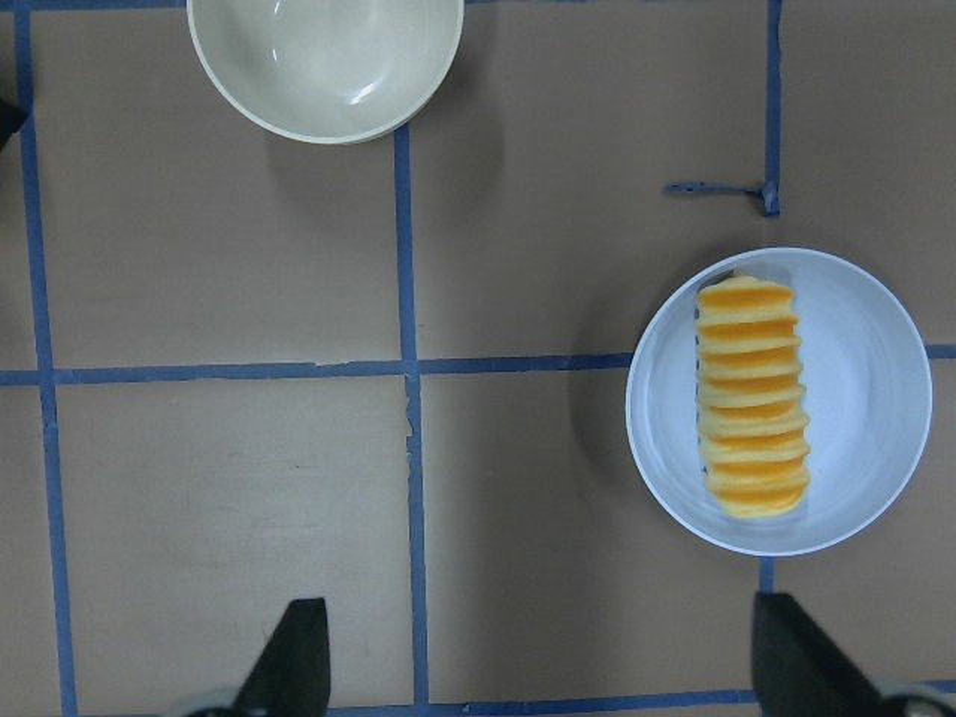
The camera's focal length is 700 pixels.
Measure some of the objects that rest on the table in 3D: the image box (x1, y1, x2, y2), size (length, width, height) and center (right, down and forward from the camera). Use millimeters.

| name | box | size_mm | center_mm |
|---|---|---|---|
| white plate | [626, 248, 932, 556] | [196, 192, 27] | [194, 29, 456] |

